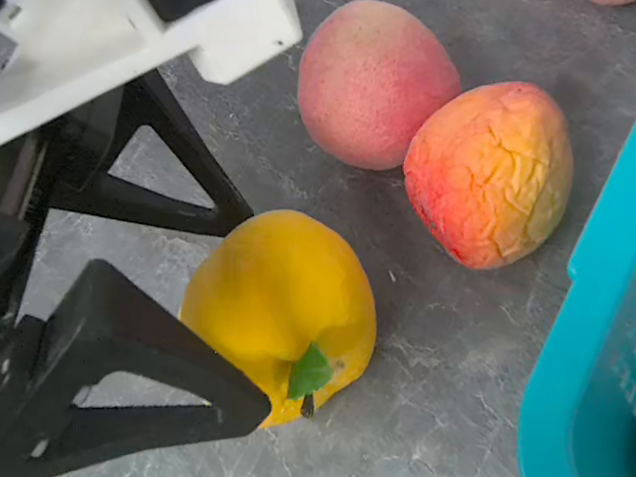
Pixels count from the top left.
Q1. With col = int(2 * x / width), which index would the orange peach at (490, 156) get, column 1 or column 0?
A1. column 1

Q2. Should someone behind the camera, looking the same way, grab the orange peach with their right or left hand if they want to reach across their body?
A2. left

